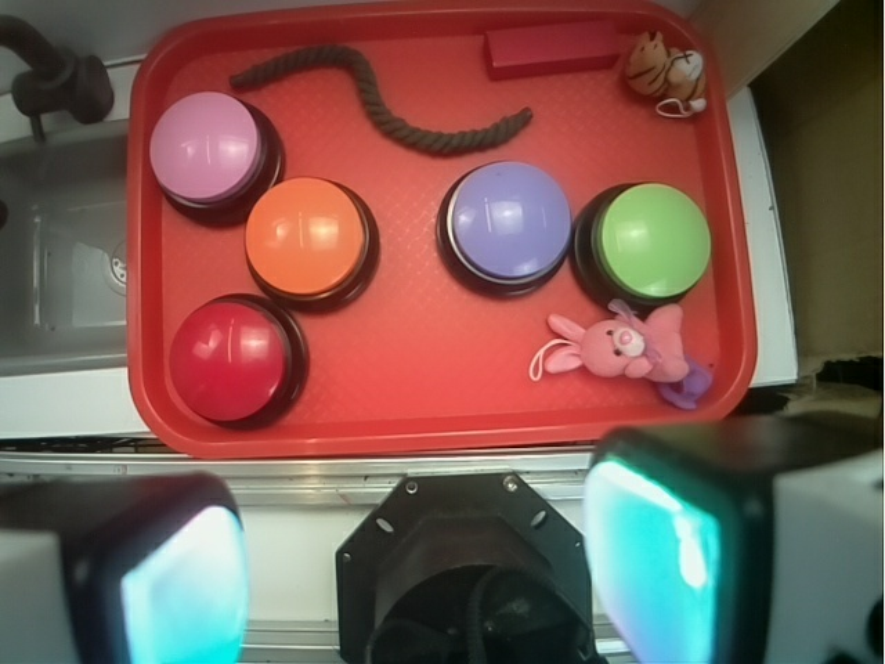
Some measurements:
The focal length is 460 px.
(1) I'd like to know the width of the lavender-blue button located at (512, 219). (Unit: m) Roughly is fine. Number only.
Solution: 0.07
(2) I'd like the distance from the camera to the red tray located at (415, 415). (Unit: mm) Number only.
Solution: 292
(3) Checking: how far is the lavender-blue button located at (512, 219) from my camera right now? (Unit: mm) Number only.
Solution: 272
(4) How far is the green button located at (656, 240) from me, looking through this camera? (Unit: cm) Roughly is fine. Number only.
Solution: 27
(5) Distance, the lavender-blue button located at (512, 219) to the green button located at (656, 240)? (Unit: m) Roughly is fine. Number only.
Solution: 0.09
